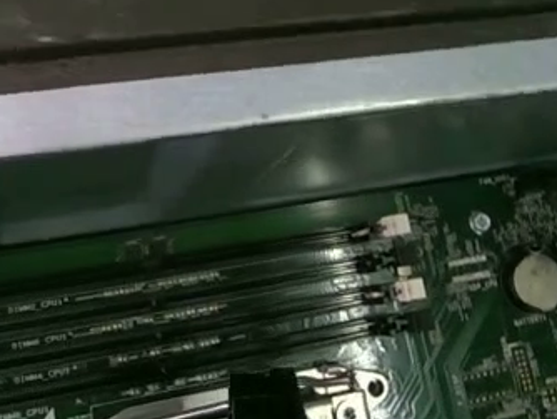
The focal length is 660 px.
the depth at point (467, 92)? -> approximately 8 centimetres
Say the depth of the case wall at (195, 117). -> approximately 7 centimetres
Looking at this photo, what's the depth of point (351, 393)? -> approximately 22 centimetres
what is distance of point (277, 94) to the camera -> approximately 7 centimetres
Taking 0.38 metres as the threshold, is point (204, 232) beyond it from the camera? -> no
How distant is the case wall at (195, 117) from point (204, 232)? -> approximately 15 centimetres
